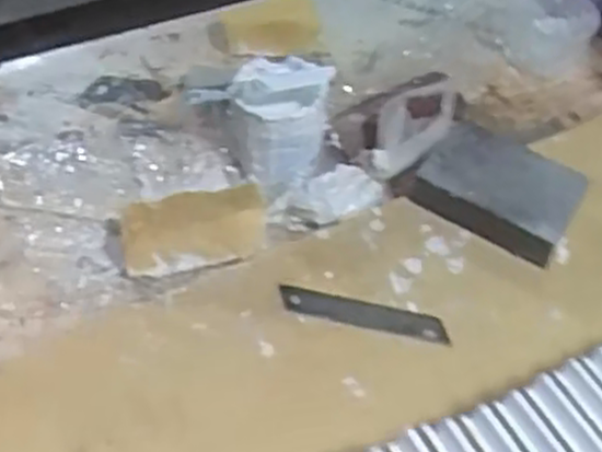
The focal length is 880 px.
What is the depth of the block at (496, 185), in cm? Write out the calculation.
Opposite edges: (429, 153), (568, 225)
True size ≈ 10.3 cm
Apparent size = √((568 - 429)² + (225 - 153)²) = 157 px
Depth = focal length × true size / apparent size = 880 × 10.3 / 157 = 57.7 cm
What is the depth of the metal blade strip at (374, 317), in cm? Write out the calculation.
Opposite edges: (280, 296), (446, 332)
True size ≈ 9.8 cm
Apparent size = √((446 - 280)² + (332 - 296)²) = 170 px
Depth = focal length × true size / apparent size = 880 × 9.8 / 170 = 50.7 cm
